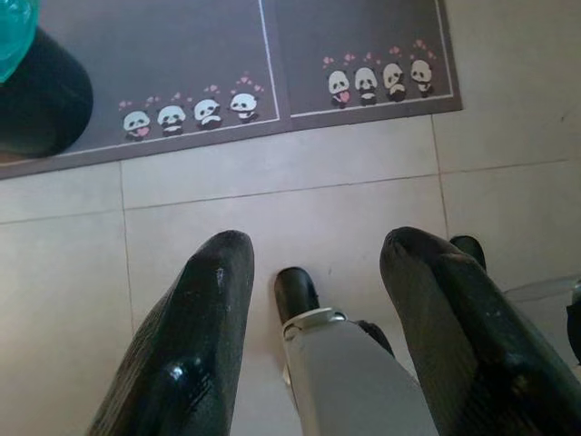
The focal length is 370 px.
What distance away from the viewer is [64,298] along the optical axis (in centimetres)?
64.5

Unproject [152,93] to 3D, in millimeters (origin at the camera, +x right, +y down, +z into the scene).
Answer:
(-251, -221, 657)

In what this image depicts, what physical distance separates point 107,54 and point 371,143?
502 millimetres

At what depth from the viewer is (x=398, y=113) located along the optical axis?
662 millimetres

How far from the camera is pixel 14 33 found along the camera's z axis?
1.357ft

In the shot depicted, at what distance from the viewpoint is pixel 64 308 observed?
0.644 metres

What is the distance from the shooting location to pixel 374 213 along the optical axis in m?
0.658

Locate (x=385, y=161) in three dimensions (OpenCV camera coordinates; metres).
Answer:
(0.164, -0.099, 0.661)

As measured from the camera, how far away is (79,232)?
0.652 m

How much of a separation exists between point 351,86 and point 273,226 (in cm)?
28.7

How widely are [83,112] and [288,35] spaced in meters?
0.383

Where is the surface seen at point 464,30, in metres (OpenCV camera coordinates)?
(0.313, -0.341, 0.671)

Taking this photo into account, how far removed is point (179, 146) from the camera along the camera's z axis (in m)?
0.655

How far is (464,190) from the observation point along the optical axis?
2.168 feet

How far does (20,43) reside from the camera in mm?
422

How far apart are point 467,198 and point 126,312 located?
2.092 feet

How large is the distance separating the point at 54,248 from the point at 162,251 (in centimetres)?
19.5

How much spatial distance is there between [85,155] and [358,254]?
516 mm
